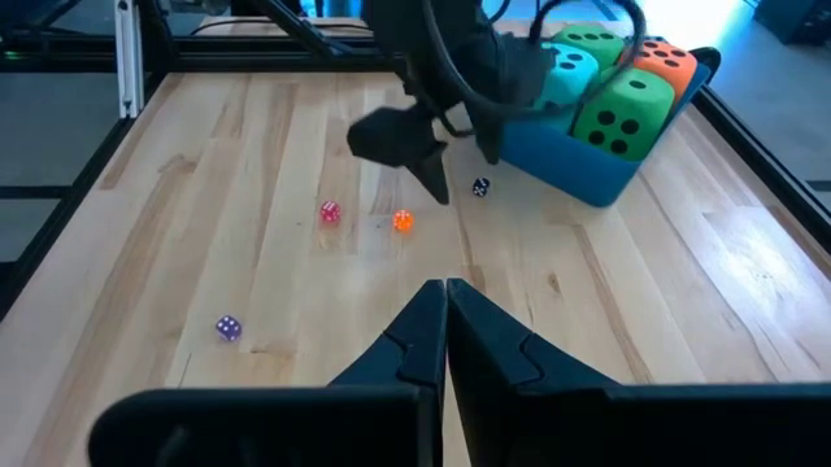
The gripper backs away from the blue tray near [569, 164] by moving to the left.
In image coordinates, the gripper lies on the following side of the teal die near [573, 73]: left.
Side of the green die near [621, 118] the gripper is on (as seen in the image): left
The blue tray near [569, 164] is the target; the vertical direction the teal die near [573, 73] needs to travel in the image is down.
